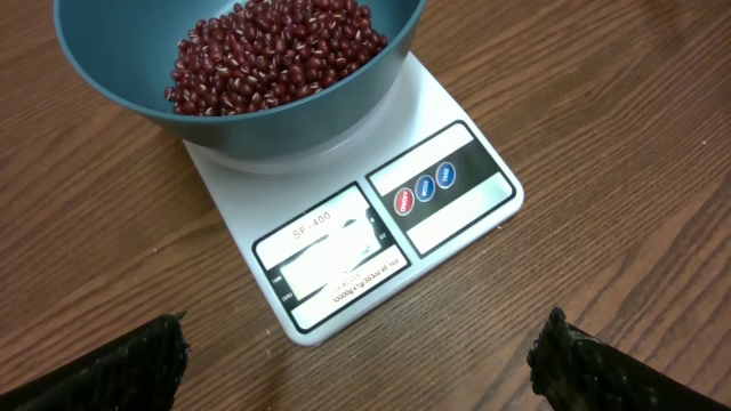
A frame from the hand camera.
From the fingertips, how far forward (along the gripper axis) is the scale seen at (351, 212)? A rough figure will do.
11 centimetres.

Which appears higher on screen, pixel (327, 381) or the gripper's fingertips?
The gripper's fingertips are higher in the photo.

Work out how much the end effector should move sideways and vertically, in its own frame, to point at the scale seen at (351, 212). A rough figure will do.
1 centimetre to the left, then 2 centimetres down.

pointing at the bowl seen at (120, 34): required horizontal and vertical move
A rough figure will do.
13 centimetres to the left, then 7 centimetres up.

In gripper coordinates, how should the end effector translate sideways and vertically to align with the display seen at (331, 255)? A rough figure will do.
2 centimetres to the left, then 4 centimetres down.

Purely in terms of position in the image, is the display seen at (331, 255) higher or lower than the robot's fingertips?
In the image, the display seen at (331, 255) appears higher than the robot's fingertips.

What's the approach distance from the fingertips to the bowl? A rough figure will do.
14 centimetres.

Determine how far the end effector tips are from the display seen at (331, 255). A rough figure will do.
10 centimetres.

